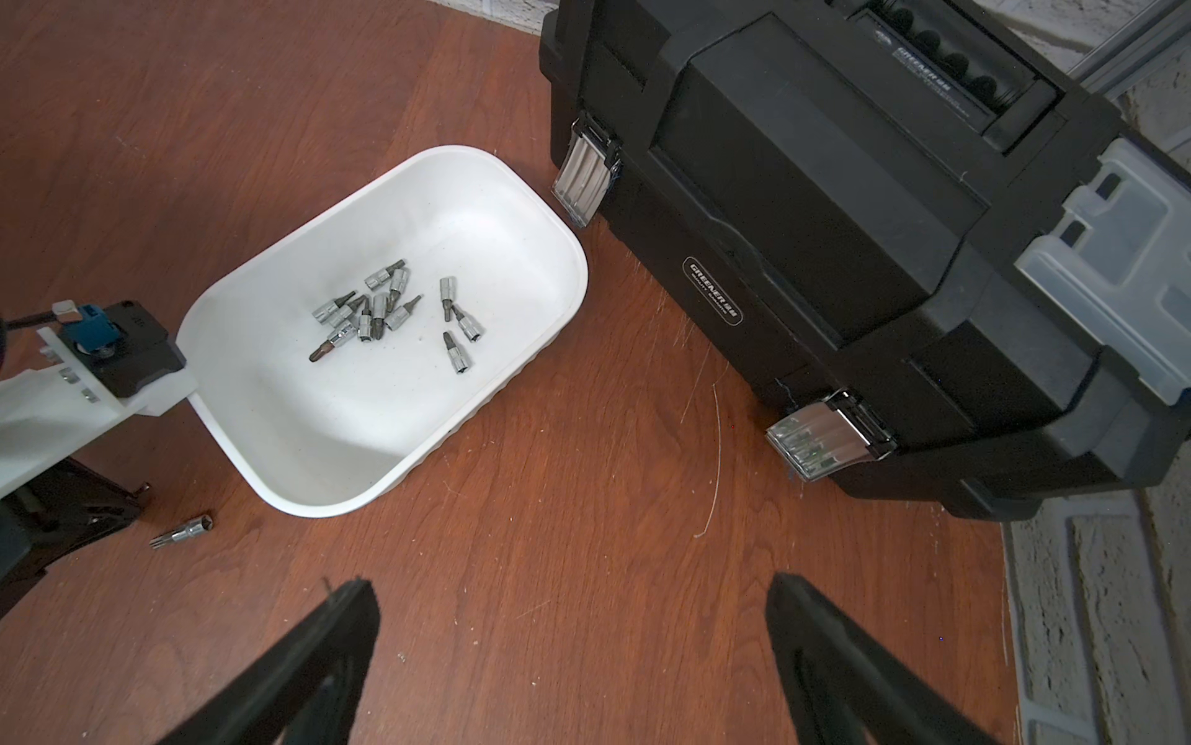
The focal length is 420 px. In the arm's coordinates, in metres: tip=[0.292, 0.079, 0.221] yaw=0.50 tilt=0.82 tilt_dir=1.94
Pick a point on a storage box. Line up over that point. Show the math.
Storage box: at (527, 246)
Where the gripper would land: (536, 555)
Error right in the picture ~ -0.017 m
Error up in the picture ~ 0.223 m
Picture right, in the arm's axes = (cos(yaw), sin(yaw)) = (cos(0.50), sin(0.50)) = (0.878, 0.479)
Picture up, in the arm's axes = (-sin(yaw), cos(yaw)) = (-0.479, 0.878)
Move = error right * picture right + error up * picture up = -0.017 * (0.878, 0.479) + 0.223 * (-0.479, 0.878) = (-0.122, 0.188) m
Goal = tip + move = (0.292, 0.079) + (-0.122, 0.188) = (0.170, 0.267) m
Distance to move = sqrt((-0.122)**2 + 0.188**2) = 0.224 m
Lined up before the move (within 0.02 m)? 0.224 >= 0.02, so no
